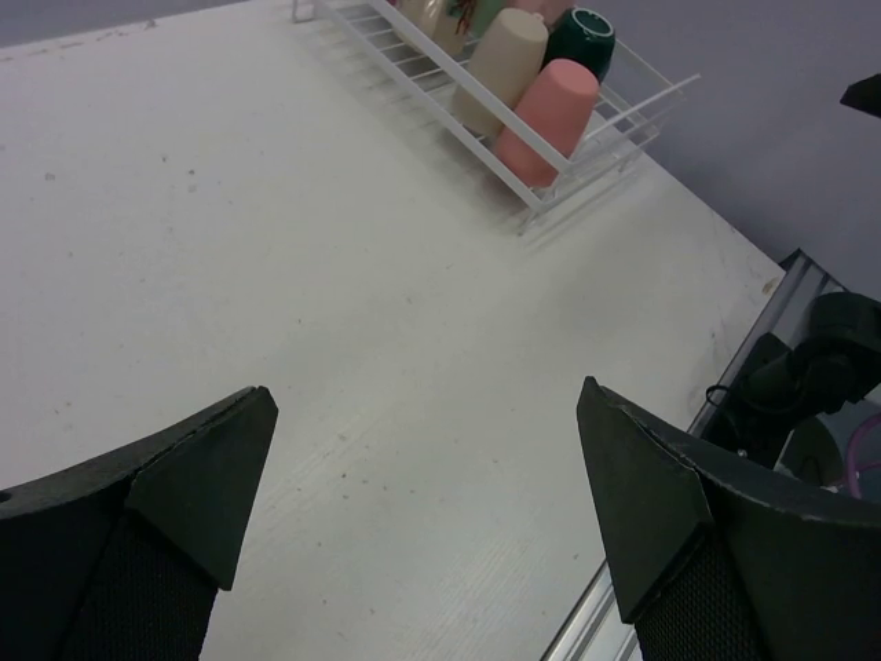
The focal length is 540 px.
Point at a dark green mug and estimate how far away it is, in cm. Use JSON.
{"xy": [582, 37], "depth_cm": 53.2}
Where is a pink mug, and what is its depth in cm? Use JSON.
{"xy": [558, 102], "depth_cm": 48.9}
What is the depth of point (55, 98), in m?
0.482
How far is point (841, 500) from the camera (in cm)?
6.8
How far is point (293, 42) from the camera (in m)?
0.629
